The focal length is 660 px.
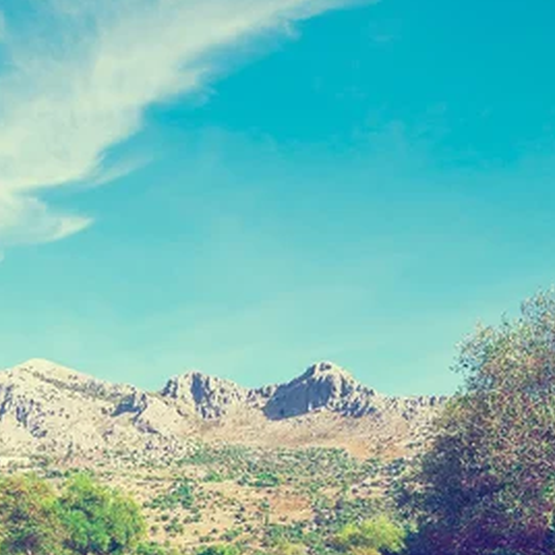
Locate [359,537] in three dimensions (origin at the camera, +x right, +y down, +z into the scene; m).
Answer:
(5.55, 18.41, 45.64)

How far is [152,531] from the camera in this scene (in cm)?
6896

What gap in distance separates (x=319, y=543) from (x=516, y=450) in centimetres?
5172

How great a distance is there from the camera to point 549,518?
12.8 m

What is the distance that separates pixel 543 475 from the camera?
13592mm

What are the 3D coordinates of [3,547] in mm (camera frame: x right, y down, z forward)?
(-14005, 13832, 30699)

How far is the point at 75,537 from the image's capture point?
33.1 m

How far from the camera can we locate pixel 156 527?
72.5 m

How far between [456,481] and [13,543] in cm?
2377

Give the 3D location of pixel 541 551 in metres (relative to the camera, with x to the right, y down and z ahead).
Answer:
(5.44, 5.83, 14.13)

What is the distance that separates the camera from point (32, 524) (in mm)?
30209

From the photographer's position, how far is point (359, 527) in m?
52.6

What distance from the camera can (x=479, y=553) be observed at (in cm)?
1539

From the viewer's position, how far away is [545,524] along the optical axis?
1333 cm
